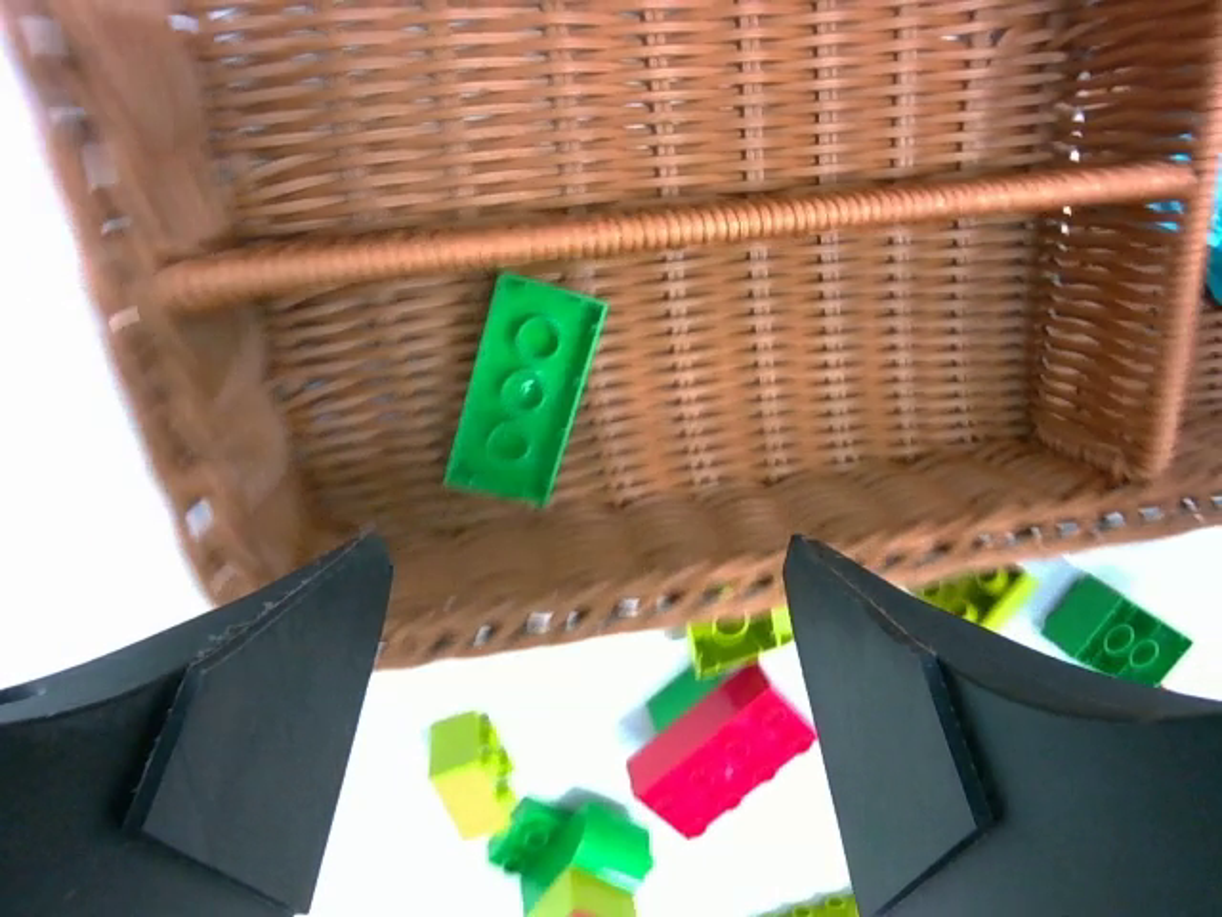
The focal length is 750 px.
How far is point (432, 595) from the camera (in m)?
0.207
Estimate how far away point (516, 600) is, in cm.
20.2
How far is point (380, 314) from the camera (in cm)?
21.8
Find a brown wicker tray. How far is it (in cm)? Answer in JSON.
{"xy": [909, 335], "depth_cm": 25.2}
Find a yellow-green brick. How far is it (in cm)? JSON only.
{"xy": [468, 763], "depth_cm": 25.4}
